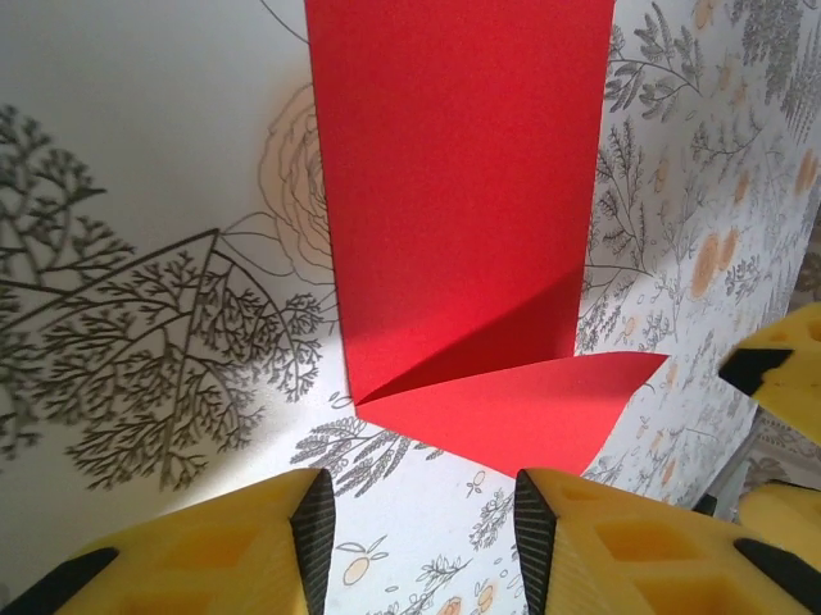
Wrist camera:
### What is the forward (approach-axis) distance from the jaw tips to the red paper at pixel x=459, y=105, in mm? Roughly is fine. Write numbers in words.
Fifty-five millimetres

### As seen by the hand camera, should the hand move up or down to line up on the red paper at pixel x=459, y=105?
Up

